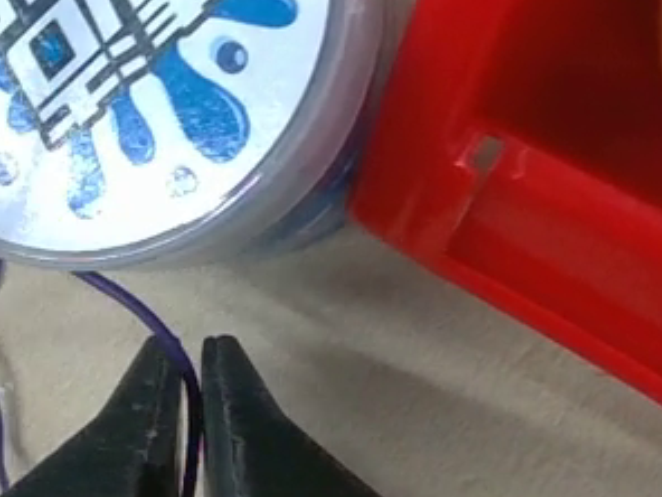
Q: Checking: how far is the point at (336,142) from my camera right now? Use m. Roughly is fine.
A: The depth is 0.11 m.
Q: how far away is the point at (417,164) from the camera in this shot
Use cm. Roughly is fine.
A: Its depth is about 12 cm.
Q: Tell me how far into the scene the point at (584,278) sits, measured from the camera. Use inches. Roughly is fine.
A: It's roughly 5 in from the lens.
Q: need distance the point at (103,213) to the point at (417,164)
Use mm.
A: Around 41 mm.
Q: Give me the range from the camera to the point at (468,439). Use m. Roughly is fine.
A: Estimated at 0.17 m.
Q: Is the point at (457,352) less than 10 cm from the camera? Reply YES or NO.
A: NO
